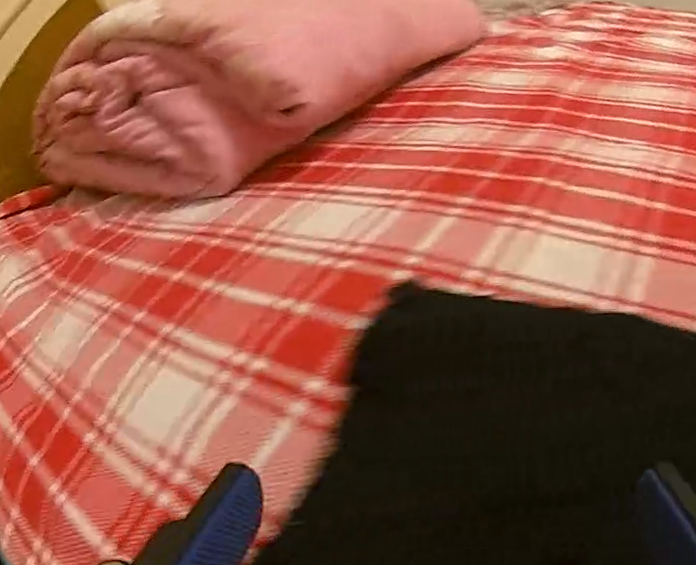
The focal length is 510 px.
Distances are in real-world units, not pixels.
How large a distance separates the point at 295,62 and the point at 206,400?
0.932ft

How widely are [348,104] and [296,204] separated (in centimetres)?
15.0

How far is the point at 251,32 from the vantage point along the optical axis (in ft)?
1.287

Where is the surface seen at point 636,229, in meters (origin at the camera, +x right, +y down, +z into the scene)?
(0.168, -0.035, 0.263)

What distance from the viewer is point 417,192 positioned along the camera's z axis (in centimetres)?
35.7

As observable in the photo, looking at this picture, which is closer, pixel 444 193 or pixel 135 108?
pixel 444 193

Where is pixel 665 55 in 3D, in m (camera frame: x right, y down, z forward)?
(0.436, -0.347, 0.572)

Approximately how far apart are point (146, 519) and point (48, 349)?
8.21 inches

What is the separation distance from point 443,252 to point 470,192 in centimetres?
7.3

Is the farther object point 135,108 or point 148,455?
point 135,108

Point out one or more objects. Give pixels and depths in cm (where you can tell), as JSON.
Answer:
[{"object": "folded pink blanket", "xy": [246, 75], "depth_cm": 39.0}, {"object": "black pants", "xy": [624, 470]}, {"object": "red plaid bed", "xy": [542, 198], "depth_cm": 31.3}]

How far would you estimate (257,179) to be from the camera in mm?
456

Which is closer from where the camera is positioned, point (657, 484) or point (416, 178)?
point (657, 484)

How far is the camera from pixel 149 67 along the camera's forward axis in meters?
0.423

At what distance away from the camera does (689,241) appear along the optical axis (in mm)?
242

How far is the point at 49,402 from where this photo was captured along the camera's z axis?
30.7cm

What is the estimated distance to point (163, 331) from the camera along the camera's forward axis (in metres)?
0.311

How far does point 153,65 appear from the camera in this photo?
1.384 feet
